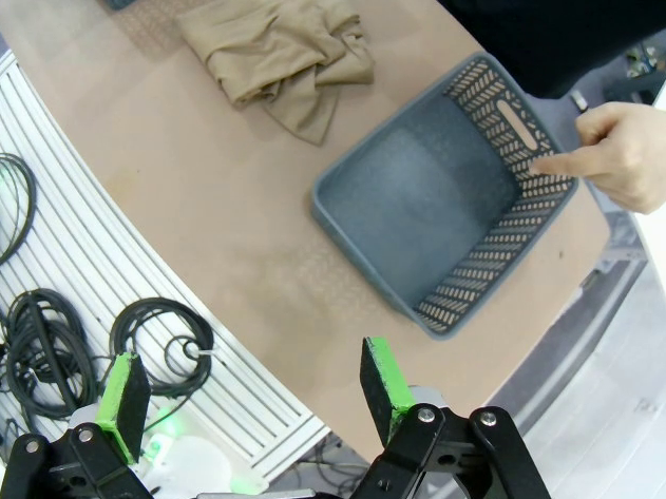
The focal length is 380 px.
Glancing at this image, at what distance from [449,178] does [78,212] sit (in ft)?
2.093

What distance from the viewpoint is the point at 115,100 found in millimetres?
469

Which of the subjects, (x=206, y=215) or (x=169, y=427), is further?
(x=169, y=427)

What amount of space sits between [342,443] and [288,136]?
131.8cm

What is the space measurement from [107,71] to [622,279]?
7.524ft

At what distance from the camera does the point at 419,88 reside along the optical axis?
54.2 cm

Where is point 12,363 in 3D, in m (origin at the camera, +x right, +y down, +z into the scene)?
(-0.612, 0.212, 0.514)

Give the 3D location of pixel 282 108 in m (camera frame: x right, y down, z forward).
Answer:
(-0.070, -0.196, 0.500)

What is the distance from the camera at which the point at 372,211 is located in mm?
524

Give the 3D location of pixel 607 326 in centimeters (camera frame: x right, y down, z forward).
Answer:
(138.5, 37.7, 154.2)

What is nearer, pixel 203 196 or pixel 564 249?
pixel 203 196

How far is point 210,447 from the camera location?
59.8 cm

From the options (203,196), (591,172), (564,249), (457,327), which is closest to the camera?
(591,172)

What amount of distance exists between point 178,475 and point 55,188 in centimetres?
56.2

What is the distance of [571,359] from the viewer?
5.162ft

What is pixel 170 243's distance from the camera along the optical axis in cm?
48.1

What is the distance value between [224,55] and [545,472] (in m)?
1.672

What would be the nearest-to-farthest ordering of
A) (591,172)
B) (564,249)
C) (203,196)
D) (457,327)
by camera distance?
1. (591,172)
2. (457,327)
3. (203,196)
4. (564,249)

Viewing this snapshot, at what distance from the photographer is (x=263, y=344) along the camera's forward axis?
0.497 m

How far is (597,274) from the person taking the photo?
162.6 cm

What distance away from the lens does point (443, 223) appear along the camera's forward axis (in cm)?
54.0

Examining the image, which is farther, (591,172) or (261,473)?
(261,473)

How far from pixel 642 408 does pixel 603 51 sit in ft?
4.373
